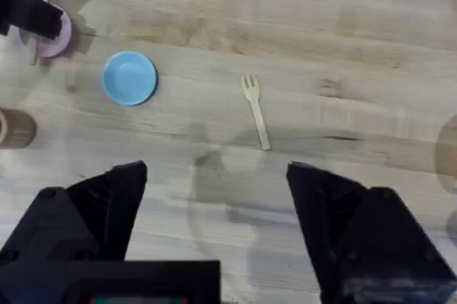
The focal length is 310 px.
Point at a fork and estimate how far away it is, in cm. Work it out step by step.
Location: (250, 83)
Edges: (247, 75), (266, 149)
Apparent size = √((266 - 247)² + (149 - 75)²) = 76 px
Real size ≈ 11.4 cm
Distance = focal length · real size / apparent size = 310 · 11.4 / 76 = 46.5 cm
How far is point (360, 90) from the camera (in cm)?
46.2
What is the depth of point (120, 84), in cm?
45.6
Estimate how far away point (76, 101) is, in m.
0.461
